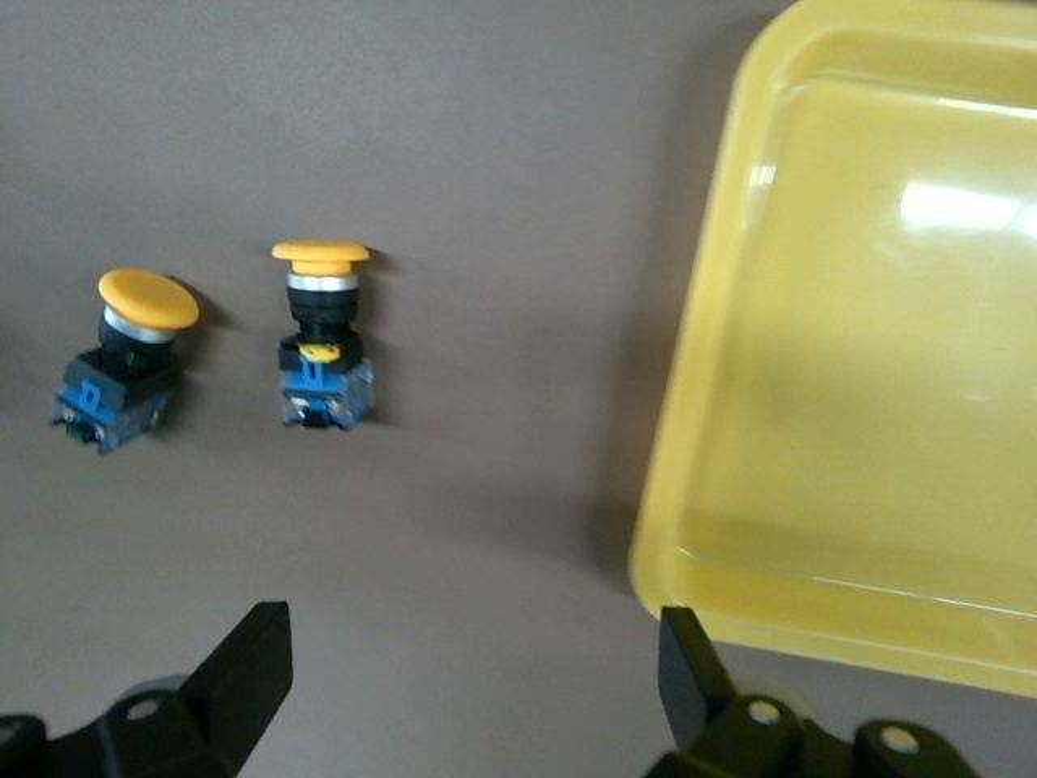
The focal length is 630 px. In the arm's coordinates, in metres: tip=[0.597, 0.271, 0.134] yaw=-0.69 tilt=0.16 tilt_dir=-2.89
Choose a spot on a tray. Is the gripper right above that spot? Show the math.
Tray: pixel (713, 389)
Spot straight below the gripper: (524, 445)
Offset right in the picture ≈ 0.086 m
Offset up in the picture ≈ 0.029 m
Picture right, in the arm's axes = (cos(yaw), sin(yaw)) = (cos(-0.69), sin(-0.69)) = (0.771, -0.637)
Picture up, in the arm's axes = (-sin(yaw), cos(yaw)) = (0.637, 0.771)
Move = offset right × picture right + offset up × picture up = 0.086 × (0.771, -0.637) + 0.029 × (0.637, 0.771) = (0.085, -0.032) m
Target = tip + move = (0.597, 0.271) + (0.085, -0.032) = (0.682, 0.239) m
Distance to move = √(0.085² + (-0.032)²) = 0.091 m
Lined up (within 0.02 m)? 0.091 ≥ 0.02, so no
